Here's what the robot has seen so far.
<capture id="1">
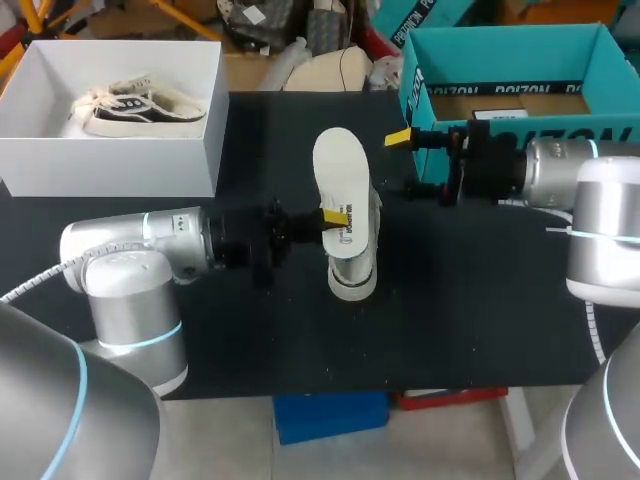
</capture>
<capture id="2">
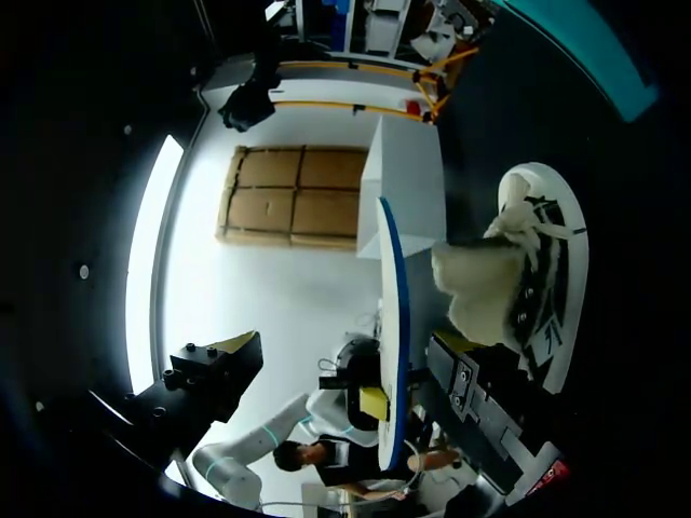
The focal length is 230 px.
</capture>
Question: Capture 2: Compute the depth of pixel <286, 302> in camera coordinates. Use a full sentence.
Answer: From the look of it, pixel <286, 302> is 1.55 m from the camera.

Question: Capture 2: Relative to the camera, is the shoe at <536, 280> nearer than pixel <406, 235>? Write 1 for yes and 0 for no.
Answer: 1

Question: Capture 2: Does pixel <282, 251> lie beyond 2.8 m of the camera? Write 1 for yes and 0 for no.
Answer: 0

